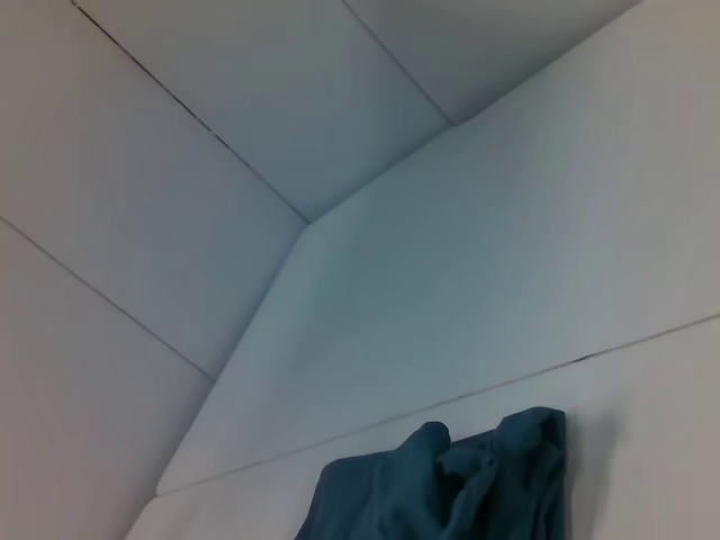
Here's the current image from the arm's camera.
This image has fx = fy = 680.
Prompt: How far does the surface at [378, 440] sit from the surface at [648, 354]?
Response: approximately 10.0 inches

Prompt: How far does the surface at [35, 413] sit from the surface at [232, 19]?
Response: approximately 24.4 inches

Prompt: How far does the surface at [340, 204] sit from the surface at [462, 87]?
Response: approximately 13.1 inches

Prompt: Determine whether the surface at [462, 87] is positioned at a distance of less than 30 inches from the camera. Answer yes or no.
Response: no

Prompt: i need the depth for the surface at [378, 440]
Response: approximately 23.6 inches

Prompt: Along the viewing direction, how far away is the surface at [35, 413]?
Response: approximately 35.0 inches

